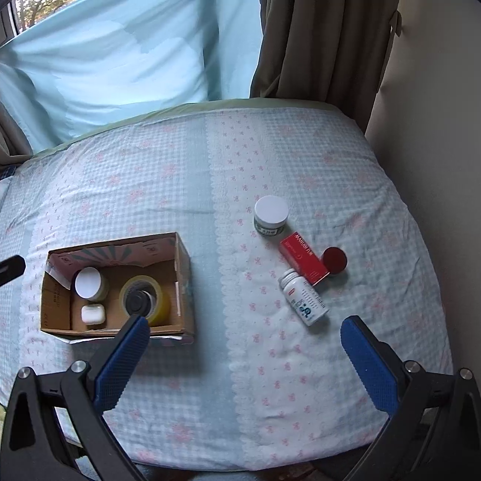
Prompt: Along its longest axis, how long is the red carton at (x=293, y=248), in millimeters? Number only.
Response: 104

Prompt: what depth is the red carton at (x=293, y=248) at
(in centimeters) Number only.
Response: 42.2

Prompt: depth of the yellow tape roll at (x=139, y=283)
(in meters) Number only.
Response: 0.401

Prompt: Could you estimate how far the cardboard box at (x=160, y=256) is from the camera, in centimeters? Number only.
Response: 42.5

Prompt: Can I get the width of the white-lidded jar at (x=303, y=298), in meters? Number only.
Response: 0.050

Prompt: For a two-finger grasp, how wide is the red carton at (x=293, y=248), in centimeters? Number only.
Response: 4.8

